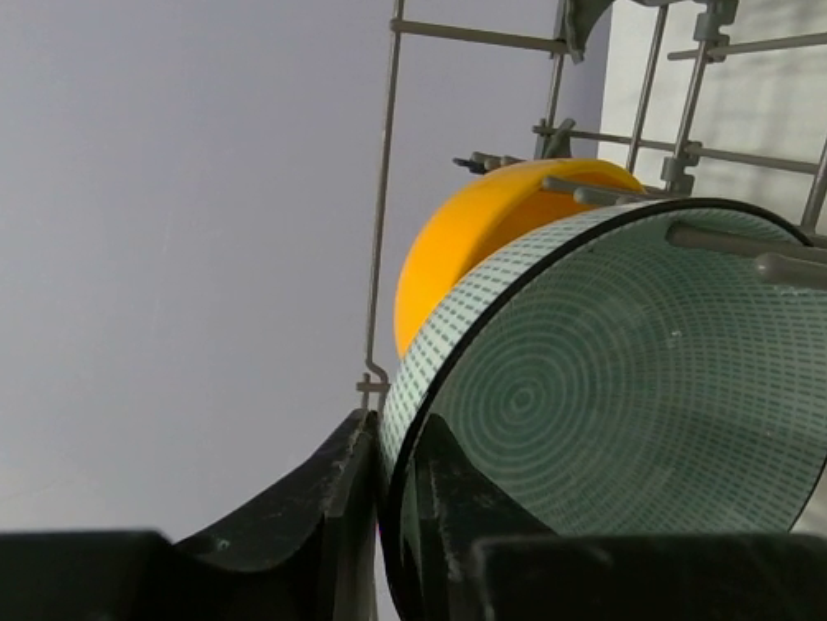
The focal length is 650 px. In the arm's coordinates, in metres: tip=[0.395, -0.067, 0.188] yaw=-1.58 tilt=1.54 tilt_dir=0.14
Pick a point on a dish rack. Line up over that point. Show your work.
Dish rack: at (778, 266)
Going straight down, the gripper lands at: (730, 442)
Gap right in the picture ≈ 0.062 m
Gap up in the picture ≈ 0.005 m
Picture right, in the arm's axes = (cos(yaw), sin(yaw)) = (cos(-1.58), sin(-1.58)) = (-0.009, -1.000)
Picture up, in the arm's axes = (-sin(yaw), cos(yaw)) = (1.000, -0.009)
Move = gap right · picture right + gap up · picture up = 0.062 · (-0.009, -1.000) + 0.005 · (1.000, -0.009) = (0.004, -0.062) m
Target = tip + move = (0.395, -0.067) + (0.004, -0.062) = (0.399, -0.129) m
Length of the move = √(0.004² + (-0.062)²) = 0.062 m
Lined up before moving (within 0.02 m)? 0.062 ≥ 0.02, so no
